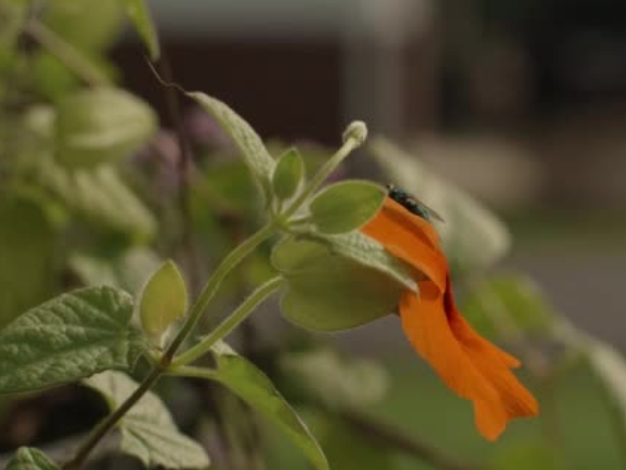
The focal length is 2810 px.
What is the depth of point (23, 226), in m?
0.529
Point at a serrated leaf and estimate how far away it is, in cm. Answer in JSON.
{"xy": [452, 205], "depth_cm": 52.5}
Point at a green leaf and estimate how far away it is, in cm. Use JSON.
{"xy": [347, 250], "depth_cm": 36.6}
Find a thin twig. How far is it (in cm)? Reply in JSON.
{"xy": [182, 167], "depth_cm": 50.6}
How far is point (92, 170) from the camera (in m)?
0.519
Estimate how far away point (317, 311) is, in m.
0.379
